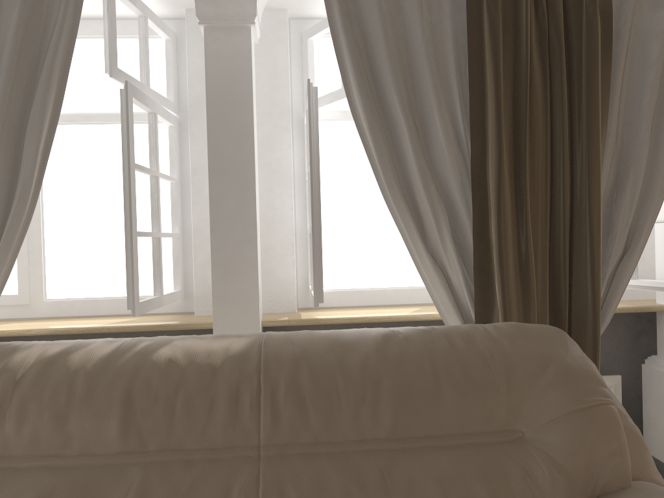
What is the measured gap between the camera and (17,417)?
52.9 inches

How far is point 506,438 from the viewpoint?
140 cm

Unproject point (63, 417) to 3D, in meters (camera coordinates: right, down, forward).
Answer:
(-0.63, 0.39, 1.35)

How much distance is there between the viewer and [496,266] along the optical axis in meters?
2.03

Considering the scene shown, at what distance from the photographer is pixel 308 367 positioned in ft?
4.74

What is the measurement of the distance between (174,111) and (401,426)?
2.07 m

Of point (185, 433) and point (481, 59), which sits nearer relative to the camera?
point (185, 433)

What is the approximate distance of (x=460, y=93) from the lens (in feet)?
7.07

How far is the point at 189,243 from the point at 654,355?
238 cm

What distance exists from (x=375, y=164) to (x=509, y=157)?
49cm

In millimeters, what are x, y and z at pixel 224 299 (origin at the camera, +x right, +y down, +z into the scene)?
(-461, 219, 2469)

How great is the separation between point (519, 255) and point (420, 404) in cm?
90

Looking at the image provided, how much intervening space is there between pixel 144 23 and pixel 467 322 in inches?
74.8

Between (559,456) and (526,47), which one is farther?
(526,47)

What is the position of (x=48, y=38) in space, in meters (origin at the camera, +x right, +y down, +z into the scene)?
(-1.03, -0.77, 2.09)

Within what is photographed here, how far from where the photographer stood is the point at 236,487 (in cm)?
128

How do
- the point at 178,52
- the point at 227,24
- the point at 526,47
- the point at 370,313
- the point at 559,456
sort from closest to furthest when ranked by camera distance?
the point at 559,456
the point at 526,47
the point at 227,24
the point at 370,313
the point at 178,52

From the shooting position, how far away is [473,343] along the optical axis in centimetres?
153

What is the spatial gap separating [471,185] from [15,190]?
5.49ft

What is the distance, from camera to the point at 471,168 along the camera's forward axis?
2.11 m

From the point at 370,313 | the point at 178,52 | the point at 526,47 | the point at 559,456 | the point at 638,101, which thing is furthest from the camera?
the point at 178,52

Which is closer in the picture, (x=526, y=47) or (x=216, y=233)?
(x=526, y=47)

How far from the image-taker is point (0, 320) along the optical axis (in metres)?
2.88
